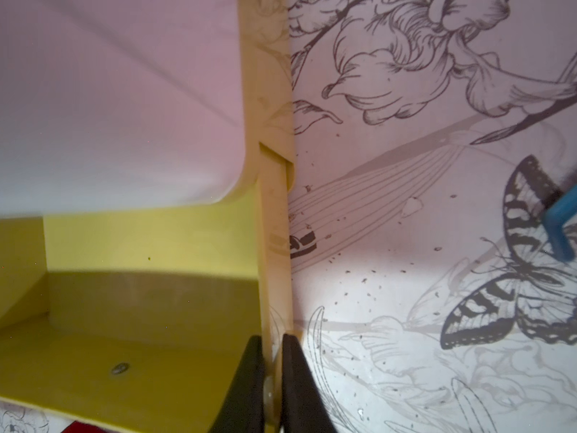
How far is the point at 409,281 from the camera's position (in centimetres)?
13.0

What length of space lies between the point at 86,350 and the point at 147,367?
0.051 meters

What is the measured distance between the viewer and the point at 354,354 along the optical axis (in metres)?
0.139

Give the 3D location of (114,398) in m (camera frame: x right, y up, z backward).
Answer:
(-0.085, -0.083, -0.116)

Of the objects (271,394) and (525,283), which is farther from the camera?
(525,283)

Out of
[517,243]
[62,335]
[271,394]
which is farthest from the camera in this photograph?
[62,335]

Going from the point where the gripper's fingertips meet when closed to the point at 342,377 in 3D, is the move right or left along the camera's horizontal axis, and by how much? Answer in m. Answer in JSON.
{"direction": "right", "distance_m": 0.036}

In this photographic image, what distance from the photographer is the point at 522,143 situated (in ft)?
0.380

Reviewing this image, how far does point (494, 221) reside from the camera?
12.0cm

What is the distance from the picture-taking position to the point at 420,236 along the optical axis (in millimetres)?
128

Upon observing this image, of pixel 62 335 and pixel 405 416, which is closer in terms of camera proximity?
pixel 405 416

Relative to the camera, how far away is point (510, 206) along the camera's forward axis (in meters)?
0.119

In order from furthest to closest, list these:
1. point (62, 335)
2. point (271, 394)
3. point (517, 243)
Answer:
1. point (62, 335)
2. point (517, 243)
3. point (271, 394)

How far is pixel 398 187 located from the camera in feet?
0.421

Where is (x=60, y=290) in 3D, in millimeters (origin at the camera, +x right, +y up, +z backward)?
(-173, -52, -174)

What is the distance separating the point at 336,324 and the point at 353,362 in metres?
0.021

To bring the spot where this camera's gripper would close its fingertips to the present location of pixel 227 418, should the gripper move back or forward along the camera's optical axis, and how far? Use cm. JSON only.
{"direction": "back", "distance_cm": 3.7}

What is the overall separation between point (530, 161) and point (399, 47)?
0.253 feet

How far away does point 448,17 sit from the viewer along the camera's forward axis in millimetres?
118

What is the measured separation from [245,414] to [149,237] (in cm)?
13.0

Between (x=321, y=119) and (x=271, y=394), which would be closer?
(x=271, y=394)

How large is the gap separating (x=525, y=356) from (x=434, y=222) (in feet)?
0.229

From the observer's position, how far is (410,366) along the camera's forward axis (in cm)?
13.3

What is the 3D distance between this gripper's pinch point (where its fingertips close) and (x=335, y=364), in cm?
6.3

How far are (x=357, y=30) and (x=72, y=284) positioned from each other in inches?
9.57

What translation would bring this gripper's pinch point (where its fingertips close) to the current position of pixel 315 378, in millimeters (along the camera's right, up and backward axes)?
(21, -39, -49)

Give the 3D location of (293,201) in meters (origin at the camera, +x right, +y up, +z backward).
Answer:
(0.002, 0.008, -0.141)
